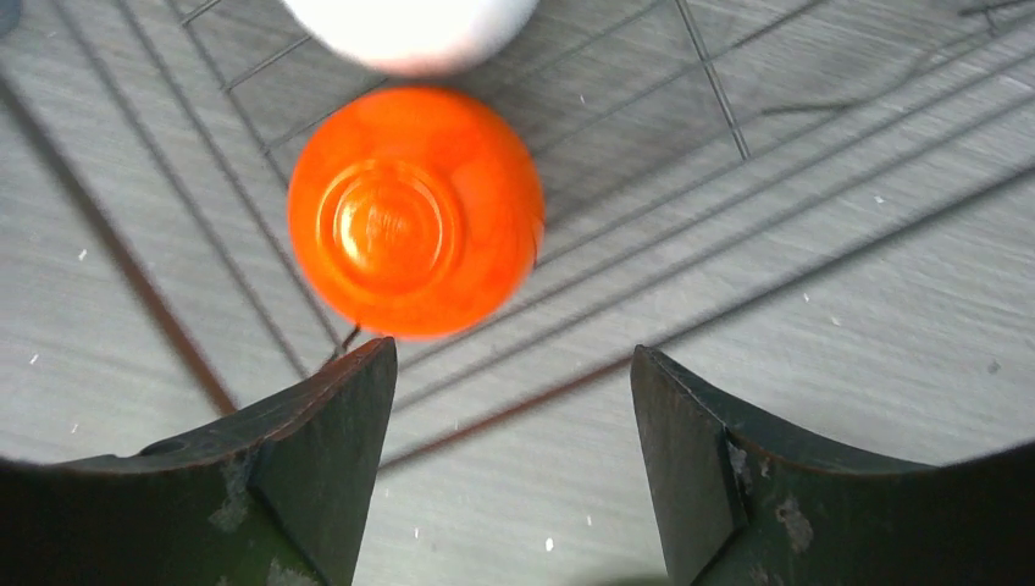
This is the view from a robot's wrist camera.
Query: I'm about to grab the orange bowl. How wide is it?
Result: about 9.5 cm
